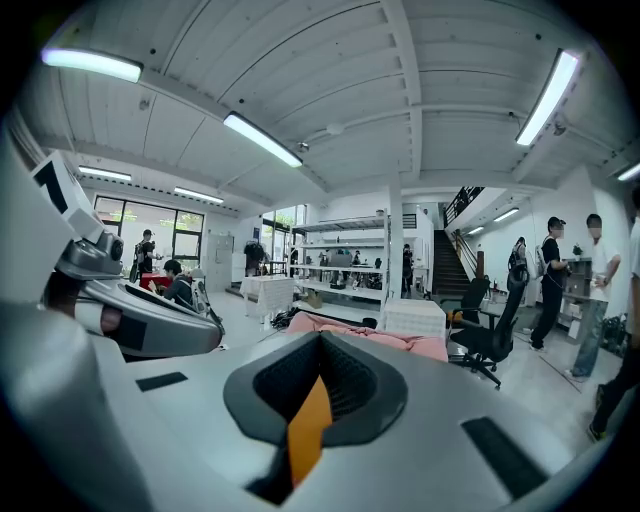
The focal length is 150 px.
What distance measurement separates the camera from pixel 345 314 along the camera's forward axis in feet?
8.12

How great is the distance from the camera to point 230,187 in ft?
9.80

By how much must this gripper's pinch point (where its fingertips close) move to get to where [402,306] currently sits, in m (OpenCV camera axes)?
(0.899, 0.480, 1.408)

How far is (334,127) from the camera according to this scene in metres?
1.32

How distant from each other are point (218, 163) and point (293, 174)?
1.44 metres

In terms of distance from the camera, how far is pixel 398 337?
1.629ft

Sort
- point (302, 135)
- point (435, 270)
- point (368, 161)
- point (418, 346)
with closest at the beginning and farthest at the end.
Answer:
point (418, 346), point (302, 135), point (368, 161), point (435, 270)

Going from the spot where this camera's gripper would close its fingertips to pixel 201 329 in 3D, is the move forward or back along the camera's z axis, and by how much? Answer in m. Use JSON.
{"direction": "back", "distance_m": 0.024}

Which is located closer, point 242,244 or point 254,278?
point 254,278

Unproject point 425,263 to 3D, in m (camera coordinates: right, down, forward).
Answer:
(2.957, 0.151, 3.822)

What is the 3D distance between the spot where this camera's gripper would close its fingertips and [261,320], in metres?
2.83

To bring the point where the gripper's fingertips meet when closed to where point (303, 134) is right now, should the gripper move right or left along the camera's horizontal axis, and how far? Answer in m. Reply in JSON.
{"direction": "left", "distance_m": 0.240}

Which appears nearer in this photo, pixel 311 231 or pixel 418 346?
pixel 418 346

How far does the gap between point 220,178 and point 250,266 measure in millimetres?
2963

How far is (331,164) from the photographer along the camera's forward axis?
244.4 centimetres

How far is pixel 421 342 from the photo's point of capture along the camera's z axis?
0.44 meters

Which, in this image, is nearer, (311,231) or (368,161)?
(368,161)

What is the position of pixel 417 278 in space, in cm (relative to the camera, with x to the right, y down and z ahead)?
(275.3, 58.3, 391.0)

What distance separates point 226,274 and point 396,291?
4738 millimetres

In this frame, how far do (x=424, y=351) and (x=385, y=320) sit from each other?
3.439 ft

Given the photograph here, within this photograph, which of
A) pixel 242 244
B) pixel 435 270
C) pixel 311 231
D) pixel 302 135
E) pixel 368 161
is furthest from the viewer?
pixel 242 244

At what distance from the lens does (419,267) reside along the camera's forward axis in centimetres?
383.7

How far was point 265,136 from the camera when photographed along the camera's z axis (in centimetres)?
136.1

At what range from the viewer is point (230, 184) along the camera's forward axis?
2.96m

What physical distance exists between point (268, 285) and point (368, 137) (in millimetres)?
2730

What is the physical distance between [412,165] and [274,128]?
228.4 centimetres

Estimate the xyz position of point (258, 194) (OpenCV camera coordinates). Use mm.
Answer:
(-1648, -1668, 3626)
